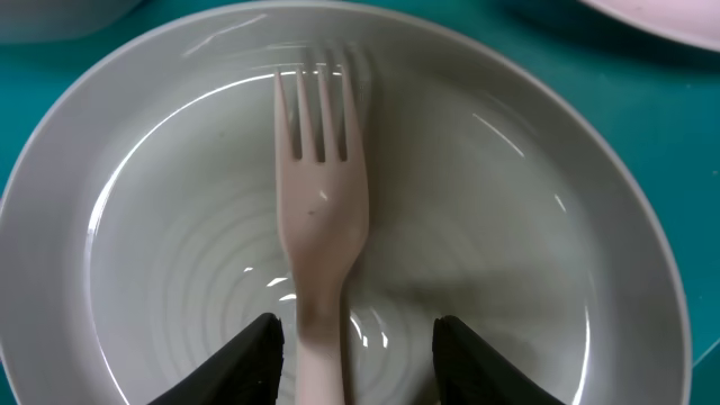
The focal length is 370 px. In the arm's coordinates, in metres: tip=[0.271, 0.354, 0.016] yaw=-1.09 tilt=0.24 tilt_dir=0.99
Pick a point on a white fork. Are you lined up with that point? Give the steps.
White fork: pixel (321, 186)
Where the gripper would land: (362, 306)
Gap right in the picture ≈ -0.011 m
Gap up in the picture ≈ 0.037 m
Picture right, in the arm's axes = (cos(yaw), sin(yaw)) = (cos(-1.09), sin(-1.09)) = (0.462, -0.887)
Picture up, in the arm's axes = (-sin(yaw), cos(yaw)) = (0.887, 0.462)
Move = gap right × picture right + gap up × picture up = -0.011 × (0.462, -0.887) + 0.037 × (0.887, 0.462) = (0.028, 0.027) m
New position = tip + move = (0.271, 0.354) + (0.028, 0.027) = (0.299, 0.381) m
Distance to move = √(0.028² + 0.027²) = 0.039 m
Lined up (within 0.02 m)? 0.039 ≥ 0.02, so no
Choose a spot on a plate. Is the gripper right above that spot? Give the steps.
Plate: pixel (519, 243)
Where the gripper would land: (362, 306)
Gap right in the picture ≈ 0.043 m
Gap up in the picture ≈ 0.023 m
Picture right, in the arm's axes = (cos(yaw), sin(yaw)) = (cos(-1.09), sin(-1.09)) = (0.462, -0.887)
Picture up, in the arm's axes = (-sin(yaw), cos(yaw)) = (0.887, 0.462)
Move = gap right × picture right + gap up × picture up = 0.043 × (0.462, -0.887) + 0.023 × (0.887, 0.462) = (0.040, -0.028) m
New position = tip + move = (0.271, 0.354) + (0.040, -0.028) = (0.311, 0.326) m
Distance to move = √(0.040² + (-0.028)²) = 0.049 m
Lined up (within 0.02 m)? 0.049 ≥ 0.02, so no
